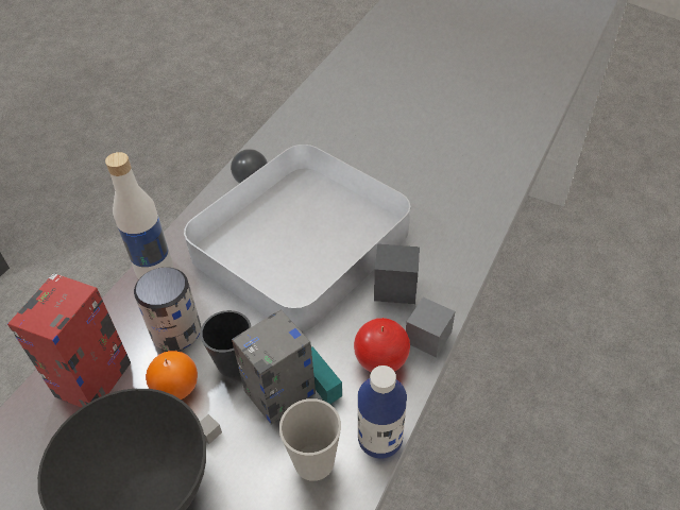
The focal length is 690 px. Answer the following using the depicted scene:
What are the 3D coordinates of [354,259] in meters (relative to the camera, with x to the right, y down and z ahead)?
(0.024, 0.008, 1.128)

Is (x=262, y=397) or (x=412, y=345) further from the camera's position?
(x=412, y=345)

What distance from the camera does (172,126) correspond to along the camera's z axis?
276.2 centimetres

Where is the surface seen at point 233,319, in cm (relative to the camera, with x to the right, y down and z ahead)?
(-15.0, 9.0, 97.7)

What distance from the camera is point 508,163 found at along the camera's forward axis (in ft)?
4.21

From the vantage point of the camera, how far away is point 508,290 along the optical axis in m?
2.18

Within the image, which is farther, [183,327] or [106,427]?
[183,327]

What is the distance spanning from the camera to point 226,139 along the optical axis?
270.3 cm

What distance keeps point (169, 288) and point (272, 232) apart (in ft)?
0.85

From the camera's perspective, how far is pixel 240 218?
1.20 meters

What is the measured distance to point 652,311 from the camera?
210.9 cm

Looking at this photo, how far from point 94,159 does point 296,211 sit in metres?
1.69

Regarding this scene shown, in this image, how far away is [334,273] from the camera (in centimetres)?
111.0

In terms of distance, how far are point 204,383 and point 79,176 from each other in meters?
1.83

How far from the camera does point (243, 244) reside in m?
1.16

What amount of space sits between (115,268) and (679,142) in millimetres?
2137

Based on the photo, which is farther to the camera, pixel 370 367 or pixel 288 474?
pixel 370 367
